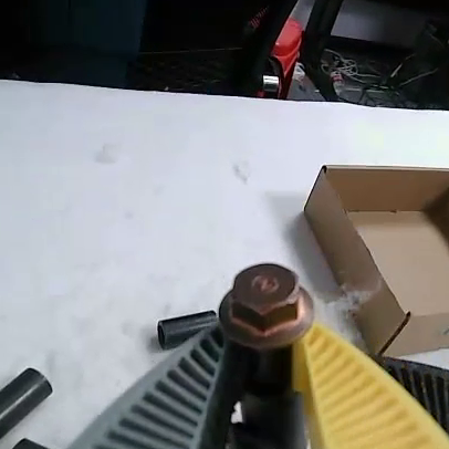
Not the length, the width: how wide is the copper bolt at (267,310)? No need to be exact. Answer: 0.02 meters
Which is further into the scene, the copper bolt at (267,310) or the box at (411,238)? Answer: the box
